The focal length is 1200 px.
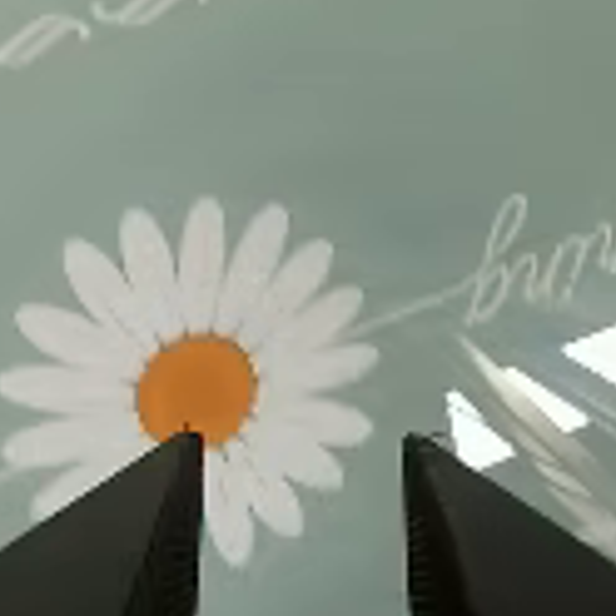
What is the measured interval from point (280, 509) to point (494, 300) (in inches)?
3.81

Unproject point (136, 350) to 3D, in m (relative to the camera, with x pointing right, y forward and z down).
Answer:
(-0.050, 0.348, 0.012)

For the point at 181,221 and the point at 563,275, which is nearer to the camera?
the point at 181,221

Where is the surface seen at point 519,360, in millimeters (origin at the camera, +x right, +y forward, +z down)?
(71, 401, 18)

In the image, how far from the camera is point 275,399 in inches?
14.57

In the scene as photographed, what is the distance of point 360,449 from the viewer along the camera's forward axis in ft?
1.270

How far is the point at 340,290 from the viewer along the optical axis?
36.8cm

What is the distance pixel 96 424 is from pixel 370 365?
0.088 m

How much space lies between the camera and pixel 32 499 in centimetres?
35.0

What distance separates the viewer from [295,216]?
1.164 ft

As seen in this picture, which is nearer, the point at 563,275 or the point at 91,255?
the point at 91,255

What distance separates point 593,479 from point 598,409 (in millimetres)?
27

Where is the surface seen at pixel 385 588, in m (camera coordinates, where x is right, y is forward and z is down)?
(0.026, 0.406, 0.095)

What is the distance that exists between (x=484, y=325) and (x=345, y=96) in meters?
0.092

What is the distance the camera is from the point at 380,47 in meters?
0.349

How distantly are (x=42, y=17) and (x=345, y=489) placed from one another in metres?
0.176

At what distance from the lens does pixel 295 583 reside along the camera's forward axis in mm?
392

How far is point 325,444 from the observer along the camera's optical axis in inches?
15.02

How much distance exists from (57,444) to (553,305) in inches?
6.64

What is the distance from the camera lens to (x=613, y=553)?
44.1 cm
